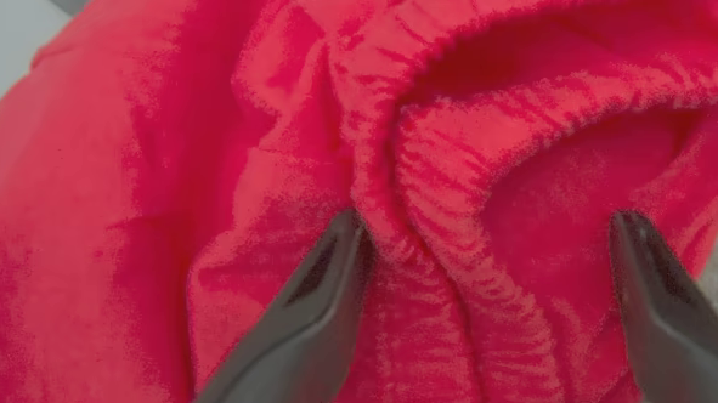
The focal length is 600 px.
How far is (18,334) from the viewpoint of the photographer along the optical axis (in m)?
0.11

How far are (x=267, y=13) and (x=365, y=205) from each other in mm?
49

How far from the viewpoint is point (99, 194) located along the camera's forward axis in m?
0.11

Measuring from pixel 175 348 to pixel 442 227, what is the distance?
0.173 feet

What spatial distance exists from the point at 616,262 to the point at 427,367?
0.114ft

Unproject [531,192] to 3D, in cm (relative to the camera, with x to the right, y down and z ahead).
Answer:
(2.9, -0.2, 9.8)

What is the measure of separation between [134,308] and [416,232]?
0.159 ft

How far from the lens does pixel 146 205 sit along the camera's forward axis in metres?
0.11

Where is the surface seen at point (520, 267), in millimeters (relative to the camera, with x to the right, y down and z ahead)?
(27, 11, 95)

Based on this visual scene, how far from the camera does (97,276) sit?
0.344 feet

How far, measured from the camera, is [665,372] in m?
0.07

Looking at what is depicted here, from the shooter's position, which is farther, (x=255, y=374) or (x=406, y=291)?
(x=406, y=291)

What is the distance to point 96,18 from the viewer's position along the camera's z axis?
0.12 meters

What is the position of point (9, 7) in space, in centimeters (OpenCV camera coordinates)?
(-26.8, -15.1, 50.7)

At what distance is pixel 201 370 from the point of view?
10.6cm

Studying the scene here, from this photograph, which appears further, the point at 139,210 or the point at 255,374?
the point at 139,210

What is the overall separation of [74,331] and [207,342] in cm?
2.0

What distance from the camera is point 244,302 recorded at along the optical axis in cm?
10.7

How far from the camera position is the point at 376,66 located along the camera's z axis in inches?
3.67

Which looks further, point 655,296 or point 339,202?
point 339,202
